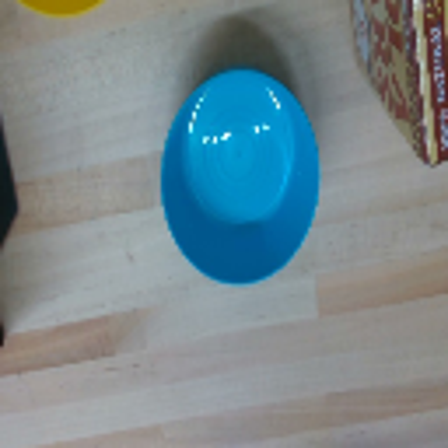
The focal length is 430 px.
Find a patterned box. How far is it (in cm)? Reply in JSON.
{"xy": [407, 71], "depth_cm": 23.0}
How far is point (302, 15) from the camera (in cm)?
32.2
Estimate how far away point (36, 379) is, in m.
0.441
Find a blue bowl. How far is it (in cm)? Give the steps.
Pixel: (243, 176)
Edges: (162, 176), (316, 176)
Size in the image = 316 - 162 = 154 px
True size: about 12.0 cm
Distance from the camera = focal length * true size / size in the image = 430 * 12.0 / 154 = 33.5 cm
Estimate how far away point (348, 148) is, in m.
0.357
